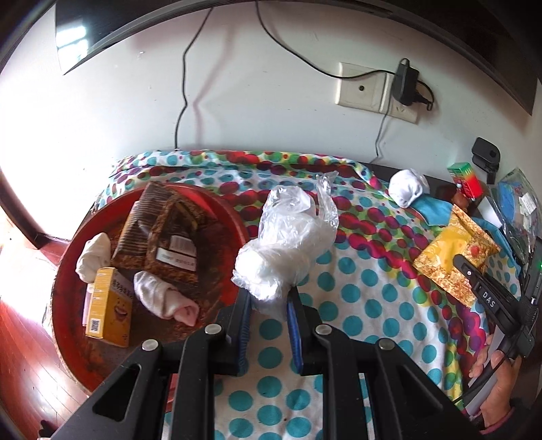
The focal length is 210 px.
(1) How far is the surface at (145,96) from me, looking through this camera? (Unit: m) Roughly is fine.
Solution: That's 0.31 meters.
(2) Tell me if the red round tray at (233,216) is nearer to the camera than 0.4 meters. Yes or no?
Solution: Yes.
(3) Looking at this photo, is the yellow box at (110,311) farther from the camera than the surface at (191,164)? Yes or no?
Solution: No.
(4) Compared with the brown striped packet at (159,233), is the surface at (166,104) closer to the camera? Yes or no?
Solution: No.
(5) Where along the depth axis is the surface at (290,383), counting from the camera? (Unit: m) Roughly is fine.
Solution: Close to 0.17 meters.
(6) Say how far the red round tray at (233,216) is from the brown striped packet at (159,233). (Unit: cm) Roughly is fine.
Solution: approx 9 centimeters
